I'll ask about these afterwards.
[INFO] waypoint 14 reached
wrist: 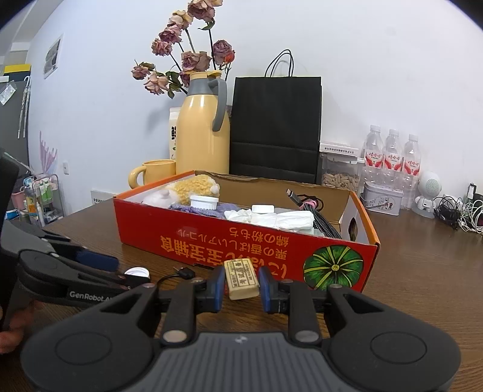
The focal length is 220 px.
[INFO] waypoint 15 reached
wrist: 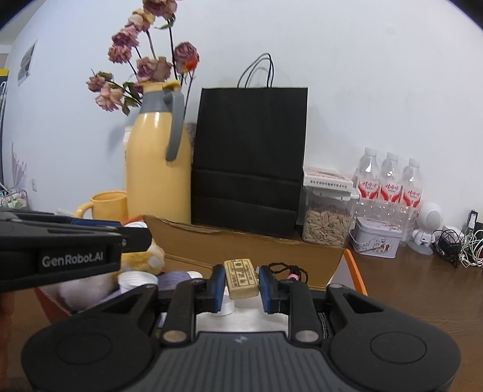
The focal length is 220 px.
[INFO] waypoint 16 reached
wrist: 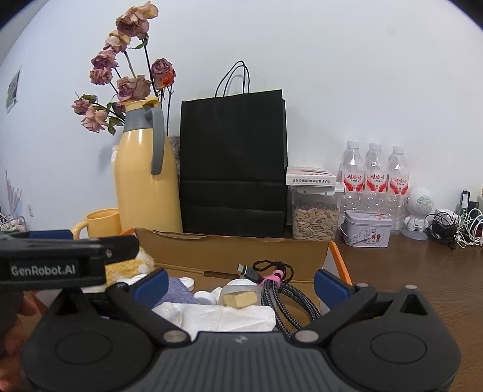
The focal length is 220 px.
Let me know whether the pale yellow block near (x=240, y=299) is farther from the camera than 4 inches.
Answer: Yep.
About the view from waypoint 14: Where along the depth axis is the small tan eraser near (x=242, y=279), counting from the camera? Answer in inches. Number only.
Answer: 5.3
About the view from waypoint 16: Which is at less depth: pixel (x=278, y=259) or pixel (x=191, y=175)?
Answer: pixel (x=278, y=259)
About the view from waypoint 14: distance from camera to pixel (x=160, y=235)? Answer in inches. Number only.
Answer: 10.2
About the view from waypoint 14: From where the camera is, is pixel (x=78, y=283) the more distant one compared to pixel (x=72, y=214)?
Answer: Nope.
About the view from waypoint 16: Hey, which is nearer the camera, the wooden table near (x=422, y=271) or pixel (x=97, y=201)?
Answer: wooden table near (x=422, y=271)
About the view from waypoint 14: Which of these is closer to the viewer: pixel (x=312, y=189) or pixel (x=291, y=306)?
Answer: pixel (x=291, y=306)
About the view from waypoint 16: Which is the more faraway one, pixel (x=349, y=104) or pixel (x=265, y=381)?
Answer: pixel (x=349, y=104)
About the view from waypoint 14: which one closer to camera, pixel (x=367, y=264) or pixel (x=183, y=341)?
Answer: pixel (x=183, y=341)
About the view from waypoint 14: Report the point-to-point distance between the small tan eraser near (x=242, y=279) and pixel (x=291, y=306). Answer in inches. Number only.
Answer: 2.5
